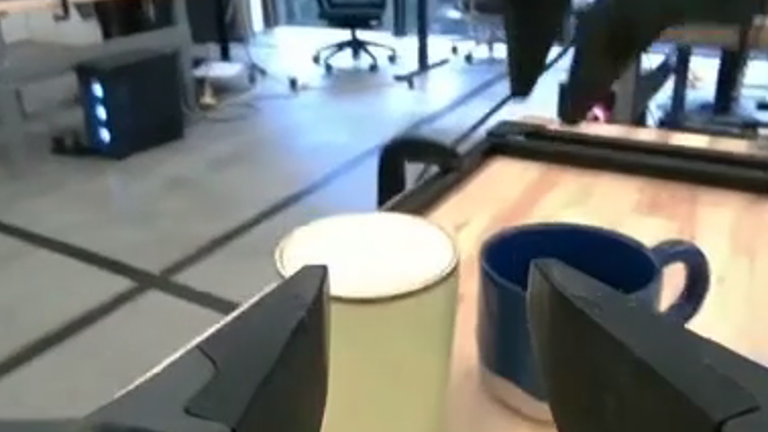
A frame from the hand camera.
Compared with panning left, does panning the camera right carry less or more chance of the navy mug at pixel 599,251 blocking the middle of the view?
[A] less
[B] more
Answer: B
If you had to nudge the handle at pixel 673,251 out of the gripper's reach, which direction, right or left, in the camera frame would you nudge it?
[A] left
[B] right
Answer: B
